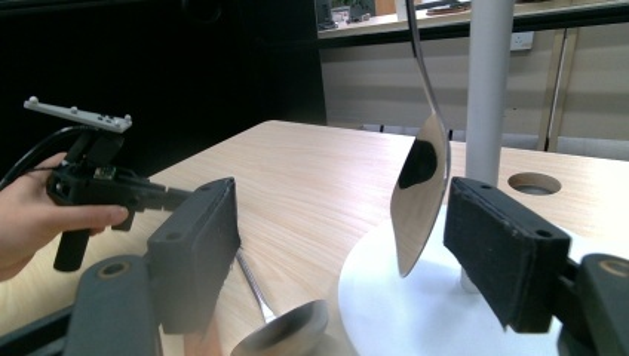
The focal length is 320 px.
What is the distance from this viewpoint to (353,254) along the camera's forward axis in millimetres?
292

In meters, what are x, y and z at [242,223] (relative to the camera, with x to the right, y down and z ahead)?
(-0.086, 0.055, 0.392)

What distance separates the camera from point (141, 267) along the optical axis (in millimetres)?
64

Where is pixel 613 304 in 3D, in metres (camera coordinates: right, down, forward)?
(0.049, 0.021, 0.052)

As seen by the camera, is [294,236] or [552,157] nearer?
[294,236]

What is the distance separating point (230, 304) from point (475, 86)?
0.822 feet

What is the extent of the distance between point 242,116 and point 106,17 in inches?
27.24

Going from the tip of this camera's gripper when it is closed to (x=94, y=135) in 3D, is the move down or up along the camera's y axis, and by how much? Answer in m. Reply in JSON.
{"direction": "up", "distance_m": 0.048}

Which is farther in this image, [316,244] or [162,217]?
[162,217]

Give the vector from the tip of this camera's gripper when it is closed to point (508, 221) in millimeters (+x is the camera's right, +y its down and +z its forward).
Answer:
(36, 2, -38)

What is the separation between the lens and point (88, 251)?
39.9 centimetres

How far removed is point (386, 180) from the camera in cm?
41.7

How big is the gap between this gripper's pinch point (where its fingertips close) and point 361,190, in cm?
29.9

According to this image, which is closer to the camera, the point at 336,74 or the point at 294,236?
the point at 294,236

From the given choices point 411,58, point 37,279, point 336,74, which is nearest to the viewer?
point 37,279

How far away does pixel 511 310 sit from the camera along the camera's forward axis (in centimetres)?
7.3

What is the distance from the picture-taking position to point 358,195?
15.71 inches

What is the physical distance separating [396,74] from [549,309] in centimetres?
154.9

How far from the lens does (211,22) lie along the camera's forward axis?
1436 mm

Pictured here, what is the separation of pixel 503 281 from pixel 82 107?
1368 millimetres

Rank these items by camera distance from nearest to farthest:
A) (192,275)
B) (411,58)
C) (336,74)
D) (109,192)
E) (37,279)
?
(192,275)
(109,192)
(37,279)
(411,58)
(336,74)

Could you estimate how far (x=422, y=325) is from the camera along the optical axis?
0.220 meters

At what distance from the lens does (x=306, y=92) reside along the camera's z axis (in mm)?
1413

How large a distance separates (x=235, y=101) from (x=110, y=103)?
1.852 ft

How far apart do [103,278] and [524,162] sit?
0.449m

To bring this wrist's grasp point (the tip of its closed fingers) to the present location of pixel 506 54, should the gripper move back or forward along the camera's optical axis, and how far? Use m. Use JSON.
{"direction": "forward", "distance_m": 0.046}

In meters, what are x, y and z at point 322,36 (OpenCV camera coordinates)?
(0.043, -0.632, 1.430)
